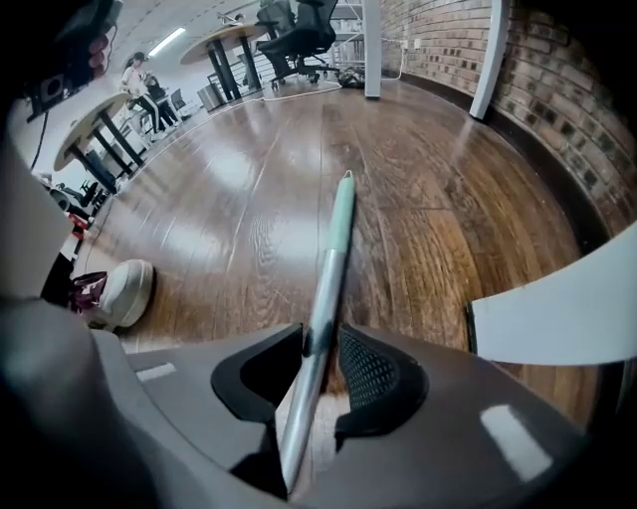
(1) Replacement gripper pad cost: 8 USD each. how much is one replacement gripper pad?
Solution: One replacement pad costs 8 USD.
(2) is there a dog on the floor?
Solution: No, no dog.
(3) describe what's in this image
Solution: A gripper holds a silver rod with a pale green tip above a wood floor, with a brick wall, round tables, office chairs and a person in the background.
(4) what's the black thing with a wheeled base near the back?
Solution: An office chair.
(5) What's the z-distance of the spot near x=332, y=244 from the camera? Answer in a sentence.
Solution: The distance from the camera to the spot near x=332, y=244 is 0.137 m.
